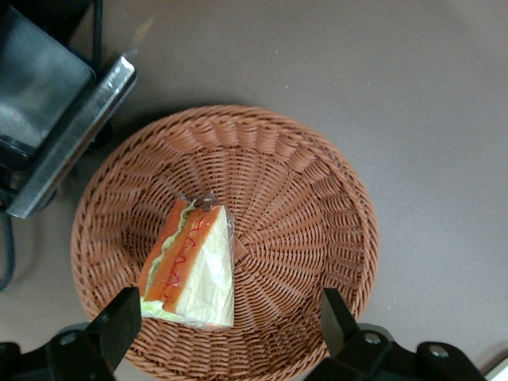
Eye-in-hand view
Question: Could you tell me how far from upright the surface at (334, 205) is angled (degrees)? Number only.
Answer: 25

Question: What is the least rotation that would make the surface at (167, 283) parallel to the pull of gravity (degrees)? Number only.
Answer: 20

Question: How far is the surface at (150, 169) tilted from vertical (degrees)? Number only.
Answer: 27

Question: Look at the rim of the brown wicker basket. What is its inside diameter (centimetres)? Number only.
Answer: 26

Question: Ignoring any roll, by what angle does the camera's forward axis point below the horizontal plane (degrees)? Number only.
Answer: 78

